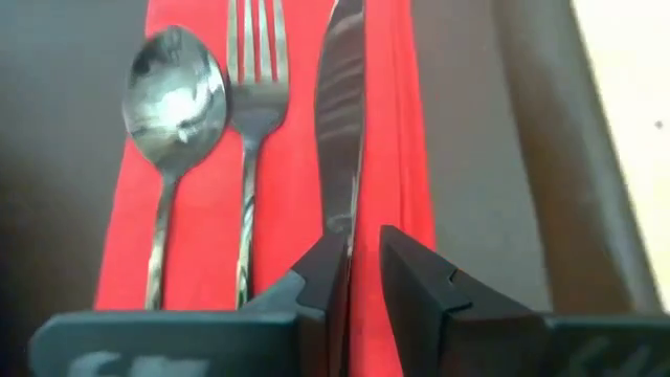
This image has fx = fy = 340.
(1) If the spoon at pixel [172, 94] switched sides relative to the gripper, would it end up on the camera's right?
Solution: Yes
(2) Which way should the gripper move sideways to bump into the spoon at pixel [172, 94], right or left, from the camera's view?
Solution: Left
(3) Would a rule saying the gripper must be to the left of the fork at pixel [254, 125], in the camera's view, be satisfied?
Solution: No
